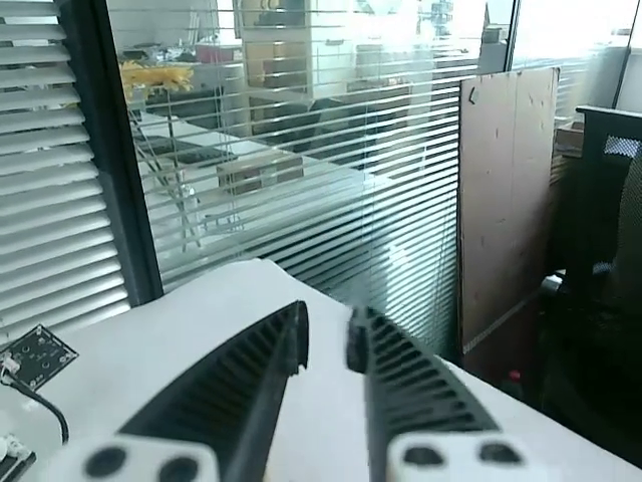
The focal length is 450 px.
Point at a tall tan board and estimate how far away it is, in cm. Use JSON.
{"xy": [507, 109], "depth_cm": 108.8}
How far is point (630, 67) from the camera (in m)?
1.673
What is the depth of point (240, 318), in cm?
58.9
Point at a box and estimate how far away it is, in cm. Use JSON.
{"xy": [251, 173], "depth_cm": 73.8}
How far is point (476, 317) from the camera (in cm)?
121.8
